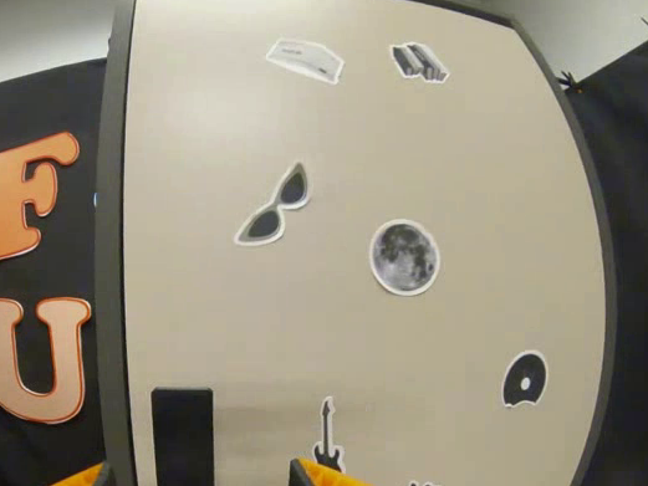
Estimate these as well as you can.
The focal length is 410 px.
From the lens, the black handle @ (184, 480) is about 17.2 cm away.
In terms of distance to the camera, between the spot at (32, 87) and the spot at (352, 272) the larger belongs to the spot at (32, 87).
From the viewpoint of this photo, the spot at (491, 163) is 24.6 cm away.
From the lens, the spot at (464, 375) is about 21.5 cm away.
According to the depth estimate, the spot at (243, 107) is 22.2 cm from the camera.
